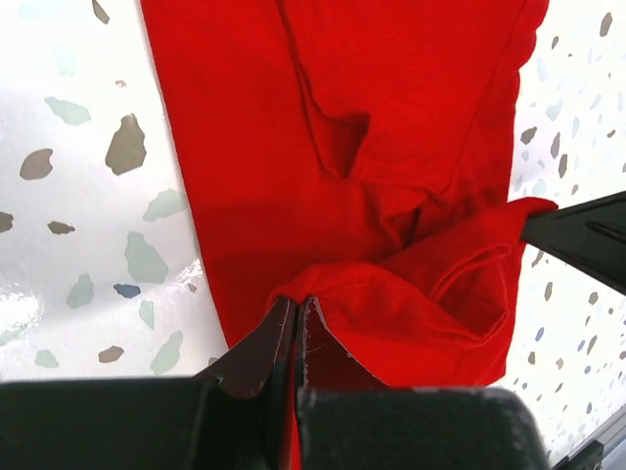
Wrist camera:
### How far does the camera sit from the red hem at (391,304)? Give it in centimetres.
19.5

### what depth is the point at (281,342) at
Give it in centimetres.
9.5

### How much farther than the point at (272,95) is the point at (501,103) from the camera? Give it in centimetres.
7.3

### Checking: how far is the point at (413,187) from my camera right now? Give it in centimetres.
23.2

